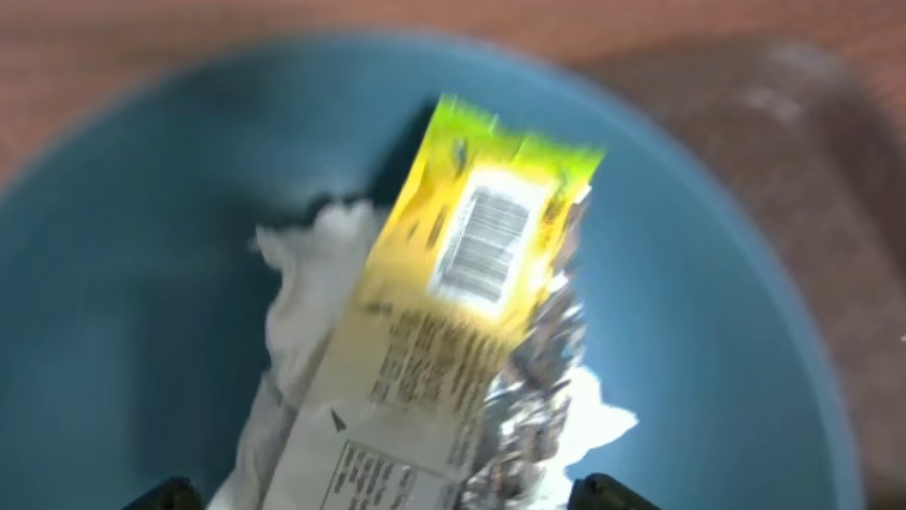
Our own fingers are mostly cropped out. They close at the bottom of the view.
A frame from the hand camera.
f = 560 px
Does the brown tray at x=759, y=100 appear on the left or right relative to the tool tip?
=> Right.
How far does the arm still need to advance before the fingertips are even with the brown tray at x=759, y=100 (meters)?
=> Around 0.150 meters.
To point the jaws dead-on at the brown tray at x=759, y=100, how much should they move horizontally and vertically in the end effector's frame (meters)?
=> Right 0.141 meters, up 0.051 meters.
